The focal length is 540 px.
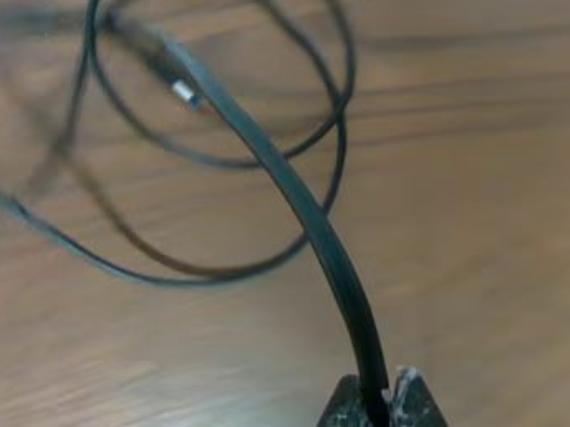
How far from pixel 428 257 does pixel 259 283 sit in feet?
0.321

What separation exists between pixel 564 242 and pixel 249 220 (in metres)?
0.185

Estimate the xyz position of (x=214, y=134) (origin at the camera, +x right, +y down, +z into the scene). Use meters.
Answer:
(-0.038, -0.044, 0.317)

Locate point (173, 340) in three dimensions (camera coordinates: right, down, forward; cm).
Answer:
(-6.1, 7.1, 31.0)

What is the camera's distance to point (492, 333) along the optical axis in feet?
0.973

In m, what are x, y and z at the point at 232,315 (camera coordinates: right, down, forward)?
(-0.028, 0.057, 0.309)

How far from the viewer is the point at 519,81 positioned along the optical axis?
30.6cm

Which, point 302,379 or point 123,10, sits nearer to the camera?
point 302,379

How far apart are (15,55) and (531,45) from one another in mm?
296

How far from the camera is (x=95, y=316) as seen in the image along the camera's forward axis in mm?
314

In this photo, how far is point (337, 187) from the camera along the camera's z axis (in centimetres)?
31.0

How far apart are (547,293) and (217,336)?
192mm

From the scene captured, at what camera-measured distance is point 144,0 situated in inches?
12.79

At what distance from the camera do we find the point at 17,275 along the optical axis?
31.9cm

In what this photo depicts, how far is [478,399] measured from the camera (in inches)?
11.58

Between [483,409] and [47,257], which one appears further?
[47,257]

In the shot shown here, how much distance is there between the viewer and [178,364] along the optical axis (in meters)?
0.309

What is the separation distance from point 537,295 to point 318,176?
14.6cm

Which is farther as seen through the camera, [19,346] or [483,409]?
[19,346]

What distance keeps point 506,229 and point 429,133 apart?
0.072 metres

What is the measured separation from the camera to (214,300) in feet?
1.017
